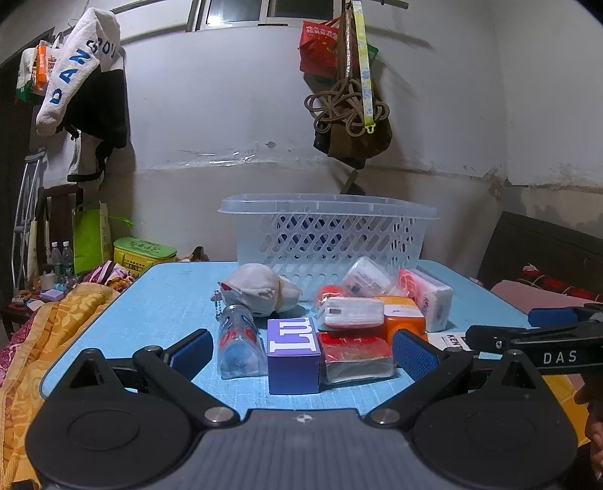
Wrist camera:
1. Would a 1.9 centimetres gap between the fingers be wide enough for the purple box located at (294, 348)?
Nope.
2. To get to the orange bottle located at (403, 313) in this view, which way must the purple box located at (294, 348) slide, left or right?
right
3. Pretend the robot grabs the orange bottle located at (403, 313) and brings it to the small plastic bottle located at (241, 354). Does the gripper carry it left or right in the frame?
left
